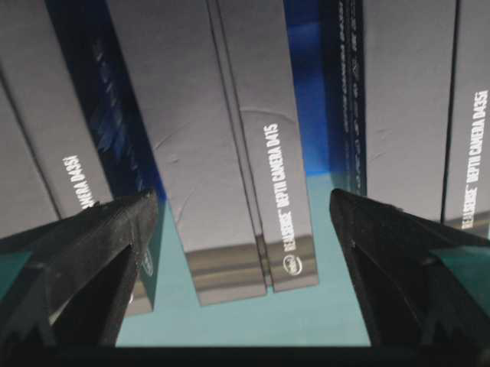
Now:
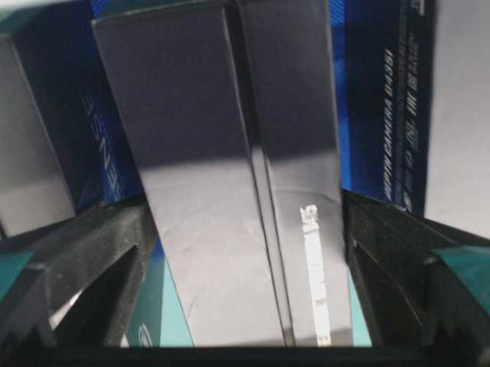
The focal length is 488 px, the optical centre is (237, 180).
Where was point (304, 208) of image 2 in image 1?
[267, 125]
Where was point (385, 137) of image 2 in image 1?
[342, 78]
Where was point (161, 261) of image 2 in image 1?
[163, 201]
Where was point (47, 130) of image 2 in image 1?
[65, 60]
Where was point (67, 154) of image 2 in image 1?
[80, 83]
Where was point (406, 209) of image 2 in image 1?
[356, 134]
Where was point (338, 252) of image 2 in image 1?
[297, 165]
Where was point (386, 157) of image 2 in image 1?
[344, 96]
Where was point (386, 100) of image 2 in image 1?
[341, 46]
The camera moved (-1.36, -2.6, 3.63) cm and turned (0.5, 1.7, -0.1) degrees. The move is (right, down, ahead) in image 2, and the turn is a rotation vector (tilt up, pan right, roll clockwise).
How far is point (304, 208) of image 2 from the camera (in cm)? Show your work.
Same point in image 1: (267, 125)
Lens distortion: small
With the camera's turn undone = (267, 125) rotated by (-0.5, -1.7, 0.1) degrees = (253, 129)
Disparity in y = 129 - 208 = -79 px
Pixels from centre = 129 - 180 = -51 px
Depth = (focal length * move down - pixels from centre * move ahead) / disparity = (488 * (-2.6) - (-51) * 3.63) / (-79) = (-1268.8 - (-185.13)) / (-79) = -1083.67 / (-79) = 13.7 cm
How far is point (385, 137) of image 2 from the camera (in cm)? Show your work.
Same point in image 1: (342, 78)
Lens distortion: small
With the camera's turn undone = (342, 78) rotated by (-0.5, -1.7, 0.1) degrees = (327, 83)
Disparity in x = 327 - 385 = -58 px
Pixels from centre = 327 - 237 = 90 px
Depth = (focal length * move right - pixels from centre * move ahead) / disparity = (488 * (-1.36) - 90 * 3.63) / (-58) = (-663.68 - 326.7) / (-58) = -990.38 / (-58) = 17.1 cm
